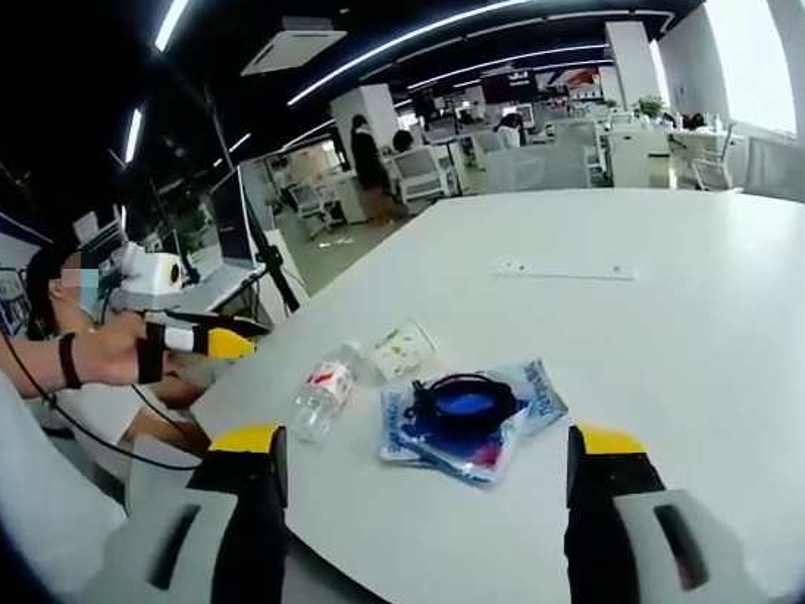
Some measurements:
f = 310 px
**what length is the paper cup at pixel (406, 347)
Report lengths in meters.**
about 0.083 m

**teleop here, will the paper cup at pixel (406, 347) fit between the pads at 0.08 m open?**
yes

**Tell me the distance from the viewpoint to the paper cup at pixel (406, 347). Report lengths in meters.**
about 0.427 m

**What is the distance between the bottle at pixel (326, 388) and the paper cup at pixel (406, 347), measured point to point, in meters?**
about 0.126 m

